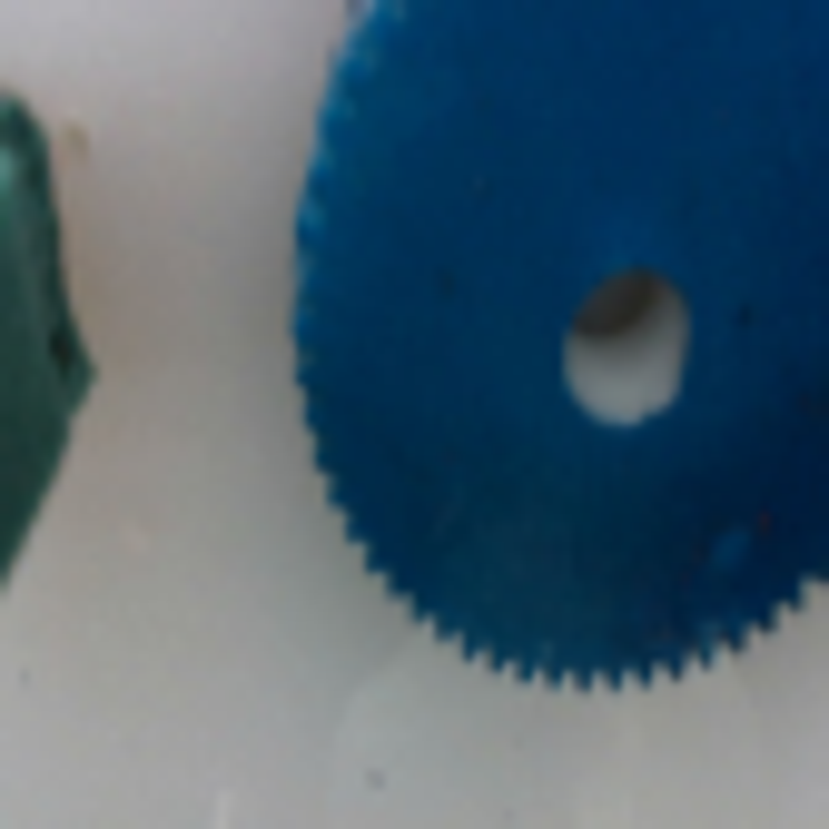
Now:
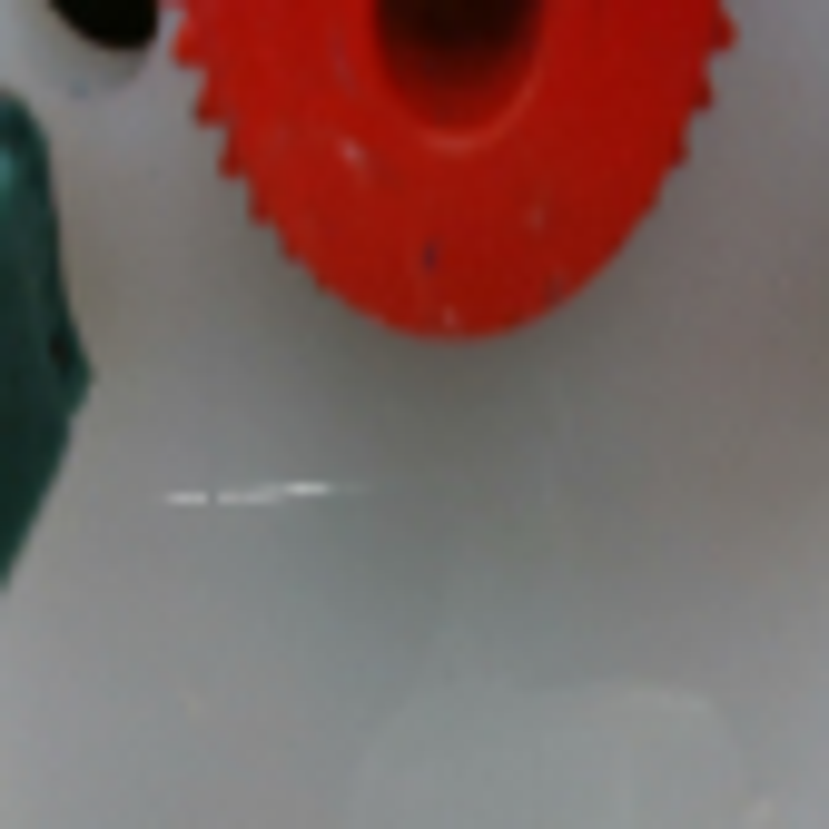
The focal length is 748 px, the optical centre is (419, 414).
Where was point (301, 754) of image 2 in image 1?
out of view
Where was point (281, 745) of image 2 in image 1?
out of view
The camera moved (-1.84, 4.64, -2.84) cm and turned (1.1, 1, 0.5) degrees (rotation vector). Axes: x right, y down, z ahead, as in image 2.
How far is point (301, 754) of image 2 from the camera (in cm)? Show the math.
In image 1: out of view, so can't triangulate
Estimated depth ≈ 27.0 cm
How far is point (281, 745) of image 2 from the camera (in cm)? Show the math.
In image 1: out of view, so can't triangulate
Estimated depth ≈ 26.9 cm
